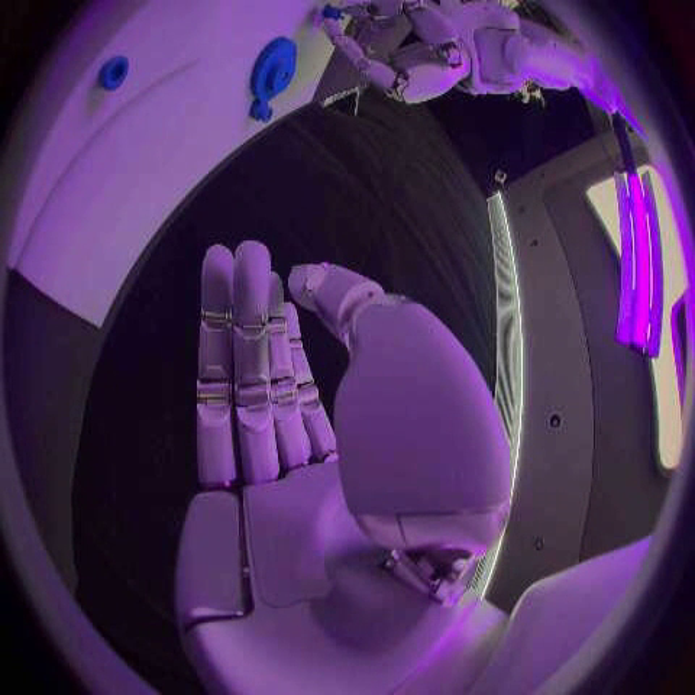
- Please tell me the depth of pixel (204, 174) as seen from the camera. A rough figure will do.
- about 5 inches
